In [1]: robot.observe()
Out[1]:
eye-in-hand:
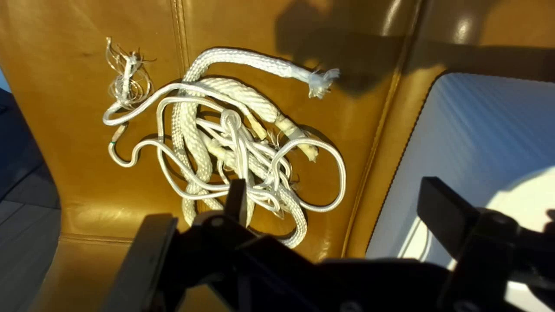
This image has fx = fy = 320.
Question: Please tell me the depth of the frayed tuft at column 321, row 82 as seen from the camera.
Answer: 291 millimeters

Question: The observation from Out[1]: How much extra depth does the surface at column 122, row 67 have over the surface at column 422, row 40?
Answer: 72 millimeters

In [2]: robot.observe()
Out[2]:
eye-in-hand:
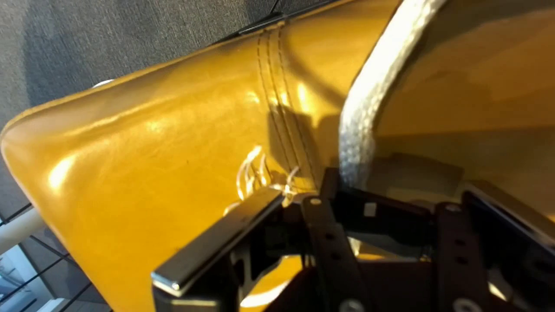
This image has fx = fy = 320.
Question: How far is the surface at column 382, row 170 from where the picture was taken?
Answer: 170 millimeters

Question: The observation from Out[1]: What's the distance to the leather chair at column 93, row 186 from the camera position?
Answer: 445 millimeters

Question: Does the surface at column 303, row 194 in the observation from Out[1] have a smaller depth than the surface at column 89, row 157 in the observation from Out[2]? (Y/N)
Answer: N

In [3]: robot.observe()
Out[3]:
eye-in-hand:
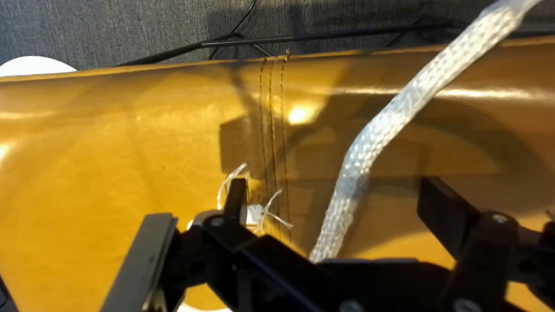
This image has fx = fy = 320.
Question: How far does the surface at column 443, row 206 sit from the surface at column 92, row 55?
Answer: 1169 millimeters

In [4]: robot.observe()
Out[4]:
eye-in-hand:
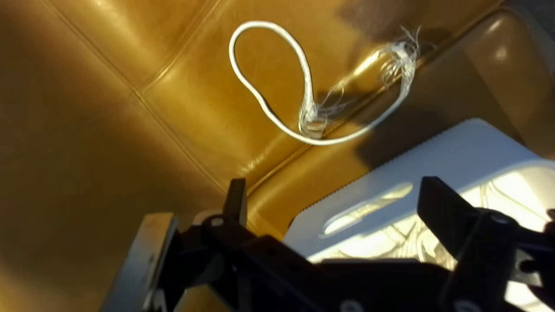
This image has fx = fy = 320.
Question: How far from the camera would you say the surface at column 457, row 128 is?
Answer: 340 millimeters

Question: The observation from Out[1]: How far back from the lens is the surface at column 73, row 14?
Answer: 329 millimeters

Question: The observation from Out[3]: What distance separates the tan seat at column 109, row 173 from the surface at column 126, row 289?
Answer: 144 millimeters

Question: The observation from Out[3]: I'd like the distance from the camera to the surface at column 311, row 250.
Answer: 201 millimeters

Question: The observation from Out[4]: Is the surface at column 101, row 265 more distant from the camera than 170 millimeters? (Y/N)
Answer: Y

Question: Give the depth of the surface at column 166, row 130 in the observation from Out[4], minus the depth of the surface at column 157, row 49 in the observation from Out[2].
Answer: -628 millimeters

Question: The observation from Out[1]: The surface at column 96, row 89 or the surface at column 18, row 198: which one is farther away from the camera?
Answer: The surface at column 18, row 198

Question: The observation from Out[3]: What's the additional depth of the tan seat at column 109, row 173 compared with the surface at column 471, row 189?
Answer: 32 millimeters

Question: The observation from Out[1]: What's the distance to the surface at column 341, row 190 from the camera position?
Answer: 371 millimeters

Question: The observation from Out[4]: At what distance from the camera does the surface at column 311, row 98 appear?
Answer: 387 millimeters

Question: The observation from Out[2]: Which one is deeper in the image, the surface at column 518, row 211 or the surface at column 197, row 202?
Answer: The surface at column 197, row 202

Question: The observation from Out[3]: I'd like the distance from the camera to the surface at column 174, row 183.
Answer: 203 millimeters

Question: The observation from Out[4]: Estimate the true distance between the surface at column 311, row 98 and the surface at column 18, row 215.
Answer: 323 millimeters

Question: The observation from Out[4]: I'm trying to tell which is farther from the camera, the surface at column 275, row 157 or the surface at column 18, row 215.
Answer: The surface at column 275, row 157

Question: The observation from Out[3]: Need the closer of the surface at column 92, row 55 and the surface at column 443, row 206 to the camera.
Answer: The surface at column 443, row 206

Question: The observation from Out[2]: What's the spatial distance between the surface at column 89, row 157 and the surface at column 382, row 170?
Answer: 192 millimeters

